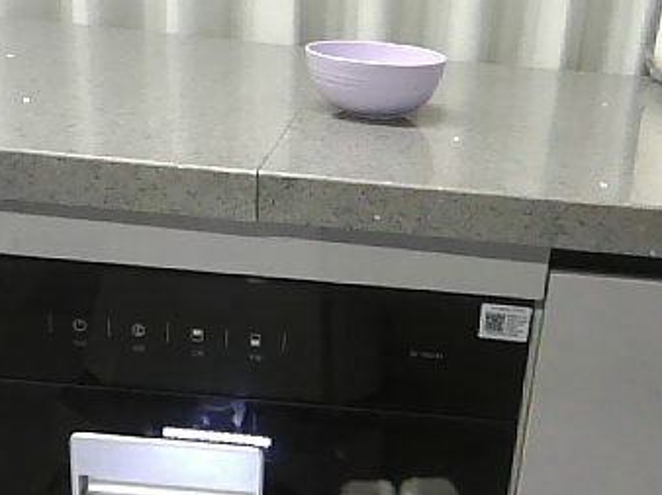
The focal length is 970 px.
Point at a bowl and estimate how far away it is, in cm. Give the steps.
Location: (369, 77)
Endpoints: (313, 77), (438, 82)
Apparent span = √((438 − 313)² + (82 − 77)²) = 125 px
Real span ≈ 11.6 cm
Depth = focal length × real span ÷ apparent span = 970 × 11.6 ÷ 125 = 90.0 cm
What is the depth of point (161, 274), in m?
0.776
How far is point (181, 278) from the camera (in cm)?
77.7
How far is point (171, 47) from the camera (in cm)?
120.8
